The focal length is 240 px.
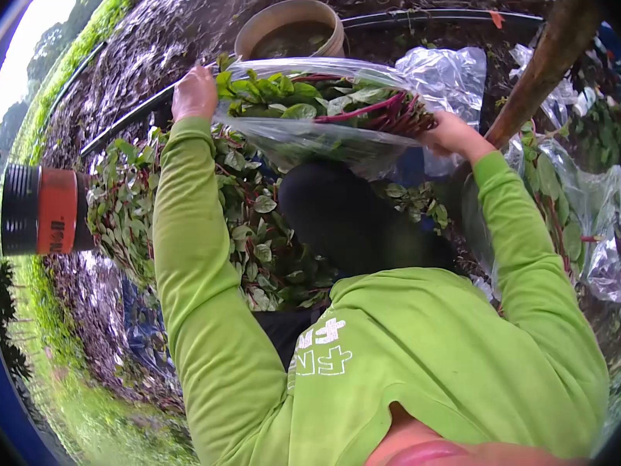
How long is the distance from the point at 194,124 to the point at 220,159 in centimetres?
55.9

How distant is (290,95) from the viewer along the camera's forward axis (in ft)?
1.327

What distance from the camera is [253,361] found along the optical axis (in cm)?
20.9

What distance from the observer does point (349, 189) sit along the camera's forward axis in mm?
643

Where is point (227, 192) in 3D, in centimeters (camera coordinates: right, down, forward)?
(-28.4, -14.0, 77.4)

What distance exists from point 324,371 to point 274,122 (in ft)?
1.192

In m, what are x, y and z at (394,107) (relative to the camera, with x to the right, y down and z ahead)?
(0.136, -0.202, 0.328)

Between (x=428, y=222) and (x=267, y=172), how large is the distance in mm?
614

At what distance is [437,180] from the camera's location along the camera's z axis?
28.88 inches

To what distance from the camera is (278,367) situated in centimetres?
24.8

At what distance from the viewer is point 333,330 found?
0.263 meters

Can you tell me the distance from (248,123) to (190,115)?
0.378 ft

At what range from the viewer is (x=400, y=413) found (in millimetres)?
126

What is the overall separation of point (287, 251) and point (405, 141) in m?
0.467

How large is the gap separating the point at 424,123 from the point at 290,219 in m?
0.314

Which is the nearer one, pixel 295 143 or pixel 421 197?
pixel 295 143

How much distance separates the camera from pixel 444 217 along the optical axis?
0.728m

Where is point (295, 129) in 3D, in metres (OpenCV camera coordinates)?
(-0.024, -0.169, 0.365)

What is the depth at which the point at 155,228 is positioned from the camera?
234mm
